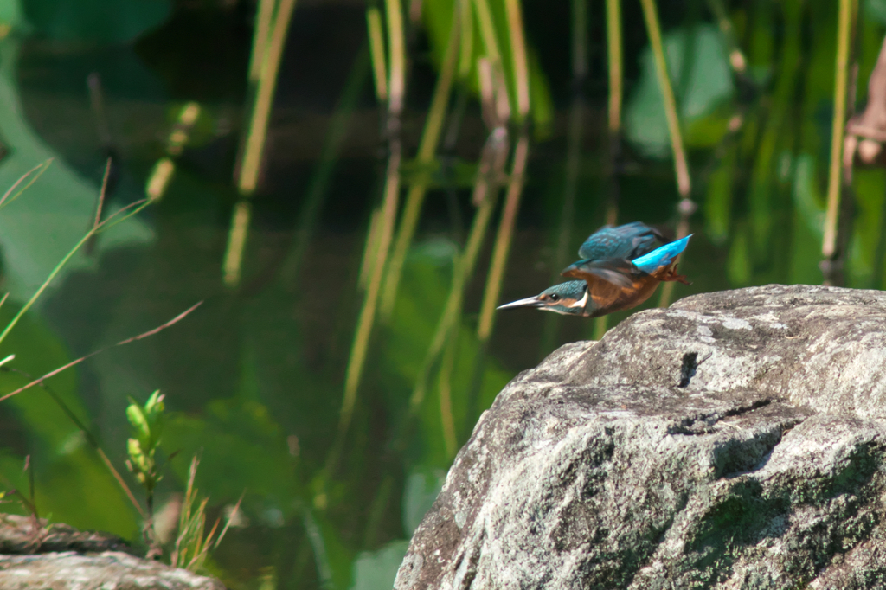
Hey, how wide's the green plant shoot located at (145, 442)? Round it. about 1 in
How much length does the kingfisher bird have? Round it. about 6 in
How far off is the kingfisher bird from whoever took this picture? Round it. about 38 in
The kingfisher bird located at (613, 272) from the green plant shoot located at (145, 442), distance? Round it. about 17 in
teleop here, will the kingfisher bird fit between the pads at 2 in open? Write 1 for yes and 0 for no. 0
